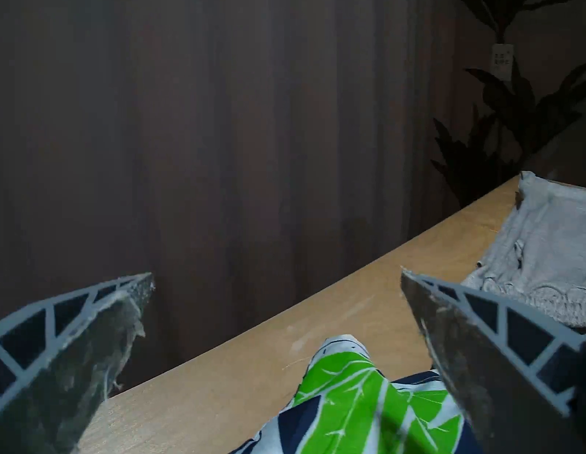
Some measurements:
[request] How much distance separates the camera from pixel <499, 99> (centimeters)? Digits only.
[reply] 110.4
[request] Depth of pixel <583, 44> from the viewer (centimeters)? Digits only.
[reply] 100.7
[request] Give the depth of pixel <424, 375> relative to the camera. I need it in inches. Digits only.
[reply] 9.7
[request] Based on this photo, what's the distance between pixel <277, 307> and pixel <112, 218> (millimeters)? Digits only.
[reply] 582
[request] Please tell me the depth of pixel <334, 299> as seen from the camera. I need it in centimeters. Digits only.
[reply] 37.9
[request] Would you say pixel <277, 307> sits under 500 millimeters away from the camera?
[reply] nope
